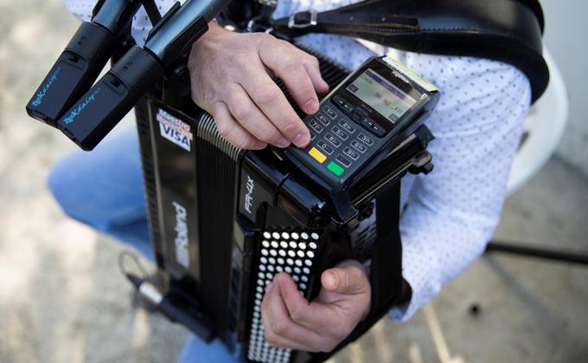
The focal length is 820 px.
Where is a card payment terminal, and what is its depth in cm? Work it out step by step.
Pixel: (362, 122)
Endpoints: (309, 171), (418, 75)
Size in pixels = √((418 - 309)² + (171 - 75)²) = 145 px
Actual size ≈ 15.0 cm
Depth = focal length × actual size / size in pixels = 820 × 15.0 / 145 = 84.8 cm
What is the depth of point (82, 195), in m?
1.210
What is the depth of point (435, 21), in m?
0.921
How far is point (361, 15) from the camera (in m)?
0.957
